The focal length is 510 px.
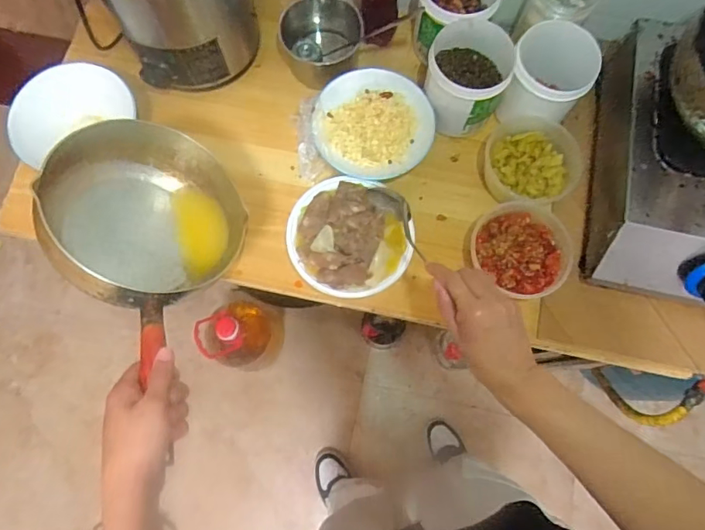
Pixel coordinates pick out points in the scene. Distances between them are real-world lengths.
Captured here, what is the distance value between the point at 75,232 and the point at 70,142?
0.095 m

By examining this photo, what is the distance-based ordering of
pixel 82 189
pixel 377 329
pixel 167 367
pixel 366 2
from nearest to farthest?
pixel 167 367 → pixel 82 189 → pixel 366 2 → pixel 377 329

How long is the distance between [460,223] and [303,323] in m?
0.753

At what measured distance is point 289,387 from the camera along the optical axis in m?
1.365

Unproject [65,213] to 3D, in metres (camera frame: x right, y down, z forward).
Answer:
(-0.306, -0.055, 0.542)

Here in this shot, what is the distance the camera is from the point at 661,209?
636mm

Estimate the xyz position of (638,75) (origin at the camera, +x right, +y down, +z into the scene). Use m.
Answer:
(0.368, -0.243, 0.647)

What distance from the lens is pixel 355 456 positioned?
1.359 metres

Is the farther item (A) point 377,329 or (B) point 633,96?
(A) point 377,329

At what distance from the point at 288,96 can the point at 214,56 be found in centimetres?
12.6

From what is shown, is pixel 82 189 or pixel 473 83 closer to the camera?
pixel 82 189

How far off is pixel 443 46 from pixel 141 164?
422 millimetres

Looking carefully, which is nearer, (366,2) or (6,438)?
(366,2)

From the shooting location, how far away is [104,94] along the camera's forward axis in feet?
2.308

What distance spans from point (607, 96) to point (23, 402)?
1.508 metres

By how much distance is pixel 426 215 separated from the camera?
0.736 m

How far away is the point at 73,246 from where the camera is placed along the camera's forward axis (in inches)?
21.20

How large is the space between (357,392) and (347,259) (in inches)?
31.58

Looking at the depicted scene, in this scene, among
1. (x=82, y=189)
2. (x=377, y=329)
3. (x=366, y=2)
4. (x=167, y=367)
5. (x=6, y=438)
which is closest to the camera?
(x=167, y=367)

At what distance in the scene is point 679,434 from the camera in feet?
4.442

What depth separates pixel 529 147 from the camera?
0.719 metres

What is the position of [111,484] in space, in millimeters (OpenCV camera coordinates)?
(-181, 164, 382)

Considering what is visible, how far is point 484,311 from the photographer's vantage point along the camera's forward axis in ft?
1.470
